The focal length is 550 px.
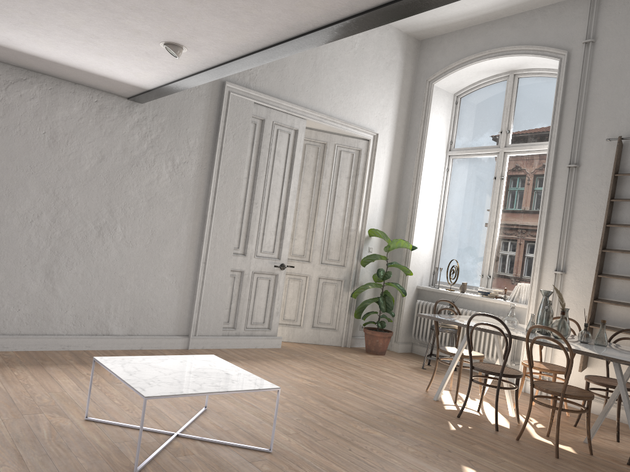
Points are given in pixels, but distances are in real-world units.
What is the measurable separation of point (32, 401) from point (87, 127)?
2607mm

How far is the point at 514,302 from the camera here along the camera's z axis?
21.2ft

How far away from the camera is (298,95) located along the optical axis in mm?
6577

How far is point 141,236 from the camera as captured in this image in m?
5.50

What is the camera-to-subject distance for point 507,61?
270 inches

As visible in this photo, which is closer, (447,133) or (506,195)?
(506,195)

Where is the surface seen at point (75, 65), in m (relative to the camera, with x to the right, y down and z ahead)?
(-1.93, -1.41, 4.40)

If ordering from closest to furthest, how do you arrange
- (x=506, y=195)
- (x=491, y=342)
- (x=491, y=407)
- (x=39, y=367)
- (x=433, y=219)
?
(x=39, y=367) < (x=491, y=407) < (x=491, y=342) < (x=506, y=195) < (x=433, y=219)

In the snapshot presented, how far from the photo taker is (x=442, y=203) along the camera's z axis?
7790 mm

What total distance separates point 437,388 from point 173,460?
3322 millimetres

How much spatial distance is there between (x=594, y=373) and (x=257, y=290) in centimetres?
370

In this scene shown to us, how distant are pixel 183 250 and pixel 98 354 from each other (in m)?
1.34

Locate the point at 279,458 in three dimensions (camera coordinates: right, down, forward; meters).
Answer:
(-0.21, 1.28, 3.21)

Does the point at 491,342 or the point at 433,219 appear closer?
the point at 491,342

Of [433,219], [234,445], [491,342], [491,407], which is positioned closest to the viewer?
[234,445]

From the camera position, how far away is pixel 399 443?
3.76 m

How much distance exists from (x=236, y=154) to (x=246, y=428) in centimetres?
334

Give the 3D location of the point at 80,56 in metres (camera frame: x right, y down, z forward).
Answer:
(-1.77, -1.40, 4.13)

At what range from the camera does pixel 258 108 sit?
20.5 ft

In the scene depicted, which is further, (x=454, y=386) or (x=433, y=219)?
(x=433, y=219)

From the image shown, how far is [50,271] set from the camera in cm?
498

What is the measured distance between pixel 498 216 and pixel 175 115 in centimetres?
420

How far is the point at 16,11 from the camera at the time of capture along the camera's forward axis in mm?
3387
